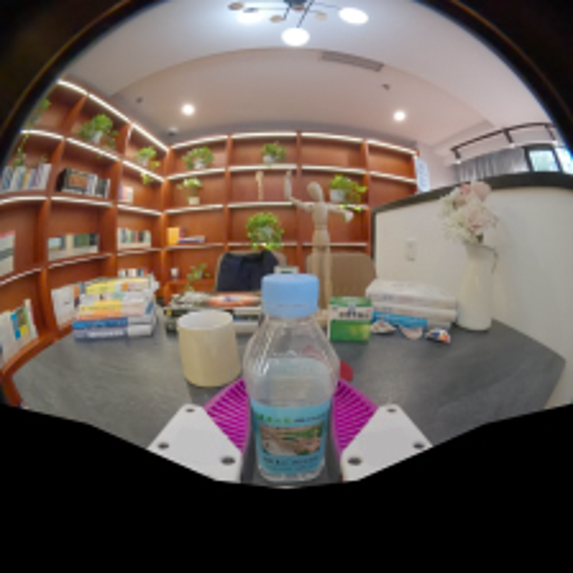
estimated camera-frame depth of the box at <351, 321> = 40.6 cm
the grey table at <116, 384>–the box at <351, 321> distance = 42.1 cm
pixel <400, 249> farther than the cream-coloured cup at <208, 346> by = 80.1 cm
